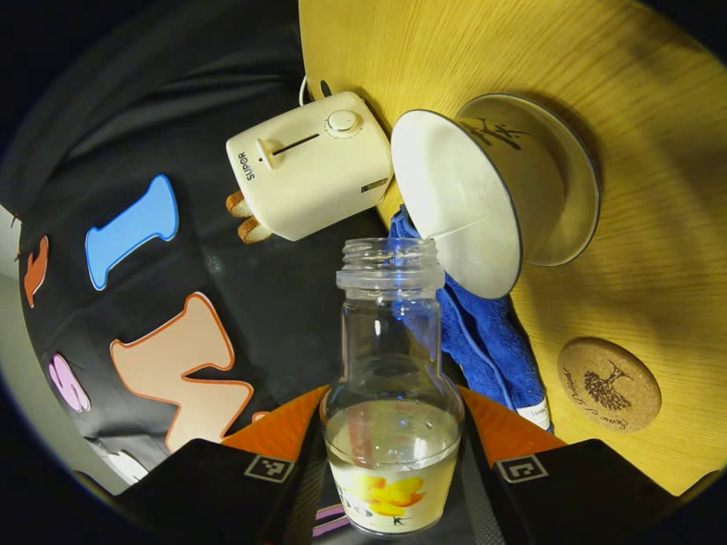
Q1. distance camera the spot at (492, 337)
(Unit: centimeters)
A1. It's about 23.1 centimeters away.

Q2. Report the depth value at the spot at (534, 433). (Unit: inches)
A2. Roughly 2.8 inches.

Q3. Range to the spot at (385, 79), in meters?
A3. Maybe 0.198 meters.

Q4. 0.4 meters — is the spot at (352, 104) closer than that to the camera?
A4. yep

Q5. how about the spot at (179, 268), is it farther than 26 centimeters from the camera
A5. yep

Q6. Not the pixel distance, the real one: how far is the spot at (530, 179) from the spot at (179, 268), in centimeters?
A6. Approximately 51.3 centimeters.

